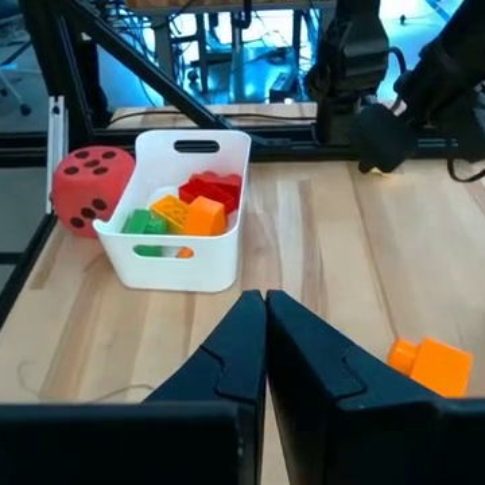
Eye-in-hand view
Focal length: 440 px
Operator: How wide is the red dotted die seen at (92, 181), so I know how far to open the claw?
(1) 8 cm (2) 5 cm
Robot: (1) 8 cm
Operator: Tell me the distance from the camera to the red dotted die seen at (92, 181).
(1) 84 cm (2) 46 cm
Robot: (2) 46 cm
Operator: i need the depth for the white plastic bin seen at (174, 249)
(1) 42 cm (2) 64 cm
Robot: (1) 42 cm
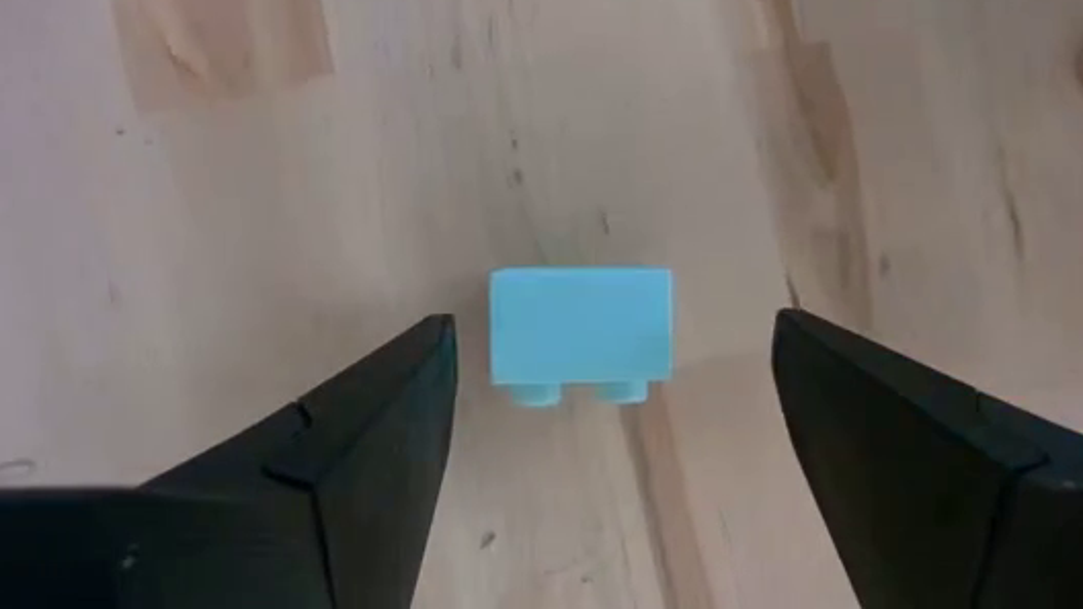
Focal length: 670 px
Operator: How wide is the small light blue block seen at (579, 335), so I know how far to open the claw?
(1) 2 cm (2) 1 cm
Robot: (1) 2 cm
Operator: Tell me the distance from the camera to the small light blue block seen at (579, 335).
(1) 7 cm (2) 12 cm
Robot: (2) 12 cm
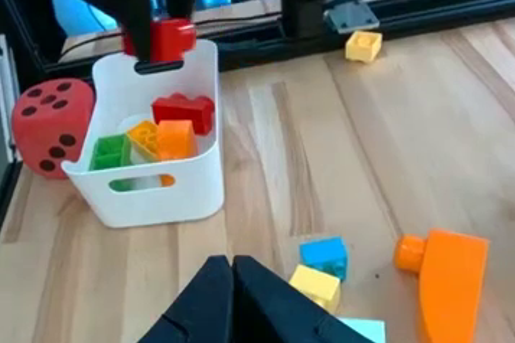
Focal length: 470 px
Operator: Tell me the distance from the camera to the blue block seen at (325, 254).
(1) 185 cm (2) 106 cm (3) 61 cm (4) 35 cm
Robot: (4) 35 cm
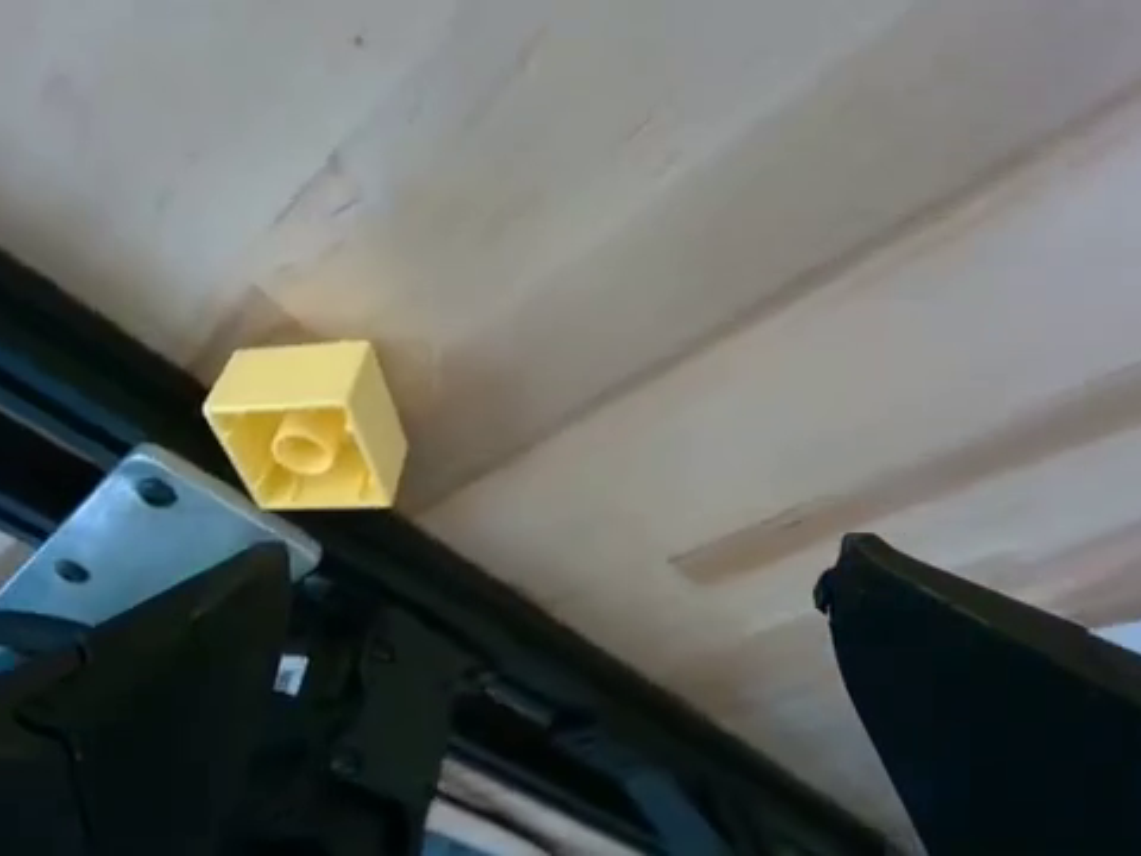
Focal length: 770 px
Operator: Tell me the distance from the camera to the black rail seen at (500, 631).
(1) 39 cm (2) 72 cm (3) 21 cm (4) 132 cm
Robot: (3) 21 cm
